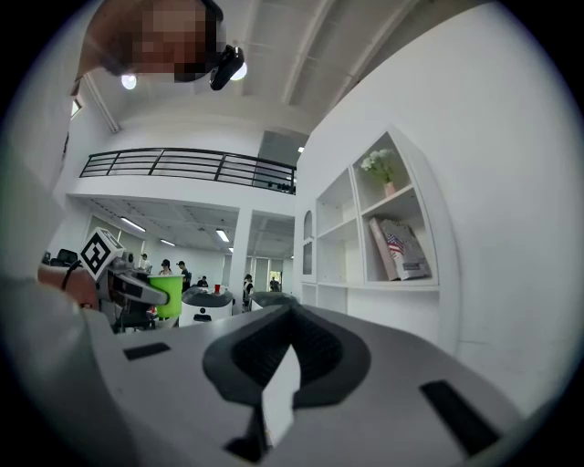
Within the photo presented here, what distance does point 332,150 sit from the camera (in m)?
1.32

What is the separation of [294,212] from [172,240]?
5923 millimetres

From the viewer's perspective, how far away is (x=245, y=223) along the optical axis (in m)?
2.17

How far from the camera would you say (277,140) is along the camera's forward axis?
3.40m

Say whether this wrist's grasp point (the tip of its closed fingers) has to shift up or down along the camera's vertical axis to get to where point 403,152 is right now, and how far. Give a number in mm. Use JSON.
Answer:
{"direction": "up", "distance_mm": 350}

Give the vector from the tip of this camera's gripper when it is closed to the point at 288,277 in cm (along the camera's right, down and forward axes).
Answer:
(-15.5, 197.9, 626.3)

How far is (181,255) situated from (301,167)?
6723 millimetres

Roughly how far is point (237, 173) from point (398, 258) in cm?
299.3

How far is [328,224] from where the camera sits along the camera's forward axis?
1020 mm

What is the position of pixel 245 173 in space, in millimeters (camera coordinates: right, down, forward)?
(-974, -1294, 2675)

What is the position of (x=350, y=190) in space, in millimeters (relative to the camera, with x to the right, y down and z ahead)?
(412, -316, 899)

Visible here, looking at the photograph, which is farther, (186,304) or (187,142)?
(187,142)

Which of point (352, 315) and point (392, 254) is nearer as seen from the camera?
point (392, 254)

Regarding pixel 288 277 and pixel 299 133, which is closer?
pixel 299 133

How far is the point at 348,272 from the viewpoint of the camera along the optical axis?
94.2 cm

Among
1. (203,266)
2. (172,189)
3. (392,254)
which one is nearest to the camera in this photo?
(392,254)

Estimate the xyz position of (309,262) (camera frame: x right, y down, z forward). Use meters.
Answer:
(0.133, 0.206, 1.021)

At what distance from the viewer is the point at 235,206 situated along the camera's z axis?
218.4cm

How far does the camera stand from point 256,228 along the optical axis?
11.029ft

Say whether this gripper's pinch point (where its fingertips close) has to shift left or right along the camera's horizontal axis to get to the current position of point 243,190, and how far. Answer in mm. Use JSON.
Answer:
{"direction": "left", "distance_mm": 857}

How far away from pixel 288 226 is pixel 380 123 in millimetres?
2681

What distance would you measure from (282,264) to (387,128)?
6514 mm

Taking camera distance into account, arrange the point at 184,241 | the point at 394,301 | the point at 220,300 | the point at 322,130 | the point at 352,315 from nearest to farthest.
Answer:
the point at 394,301 → the point at 352,315 → the point at 220,300 → the point at 322,130 → the point at 184,241

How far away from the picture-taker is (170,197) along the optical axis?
1.89 m

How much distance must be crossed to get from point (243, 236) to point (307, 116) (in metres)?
3.23

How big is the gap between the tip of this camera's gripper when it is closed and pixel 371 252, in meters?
0.56

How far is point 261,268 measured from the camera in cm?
636.0
